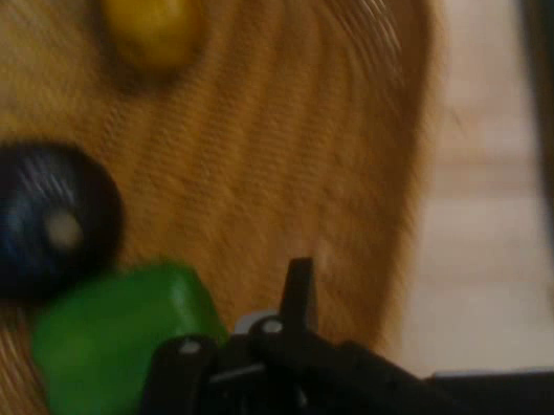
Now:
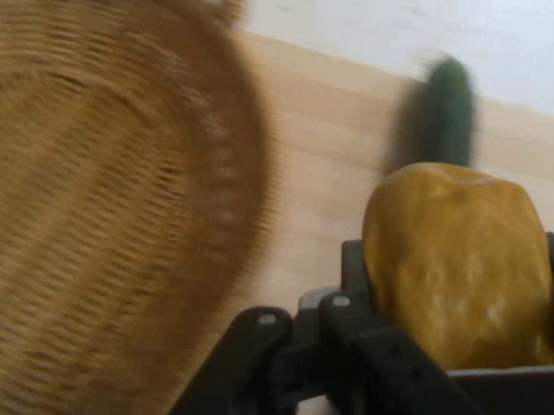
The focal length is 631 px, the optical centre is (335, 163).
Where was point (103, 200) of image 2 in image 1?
[293, 71]
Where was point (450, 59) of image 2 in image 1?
out of view
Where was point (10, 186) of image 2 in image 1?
[219, 81]
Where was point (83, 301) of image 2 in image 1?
[307, 149]
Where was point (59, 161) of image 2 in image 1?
[248, 52]
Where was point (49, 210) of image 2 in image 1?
[255, 90]
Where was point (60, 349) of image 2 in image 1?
[303, 188]
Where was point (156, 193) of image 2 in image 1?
[333, 52]
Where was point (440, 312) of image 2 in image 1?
out of view
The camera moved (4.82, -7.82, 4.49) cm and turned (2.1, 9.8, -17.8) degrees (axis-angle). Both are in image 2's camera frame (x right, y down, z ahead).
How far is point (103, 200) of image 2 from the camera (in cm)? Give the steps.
Match in image 1: (293, 71)
Lens distortion: small
Corrected for the turn = (293, 71) rotated by (-2.1, -9.8, 17.8) degrees = (212, 67)
Disparity in y = 67 - 200 = -133 px
Pixels from centre = 67 - 163 = -96 px
Depth = (focal length * move down - pixels from centre * move ahead) / disparity = (631 * (-7.82) - (-96) * 4.49) / (-133) = (-4934.42 - (-431.04)) / (-133) = -4503.38 / (-133) = 33.9 cm
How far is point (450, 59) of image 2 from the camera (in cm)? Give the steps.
Match in image 1: out of view, so can't triangulate
Depth by eye: about 38.1 cm
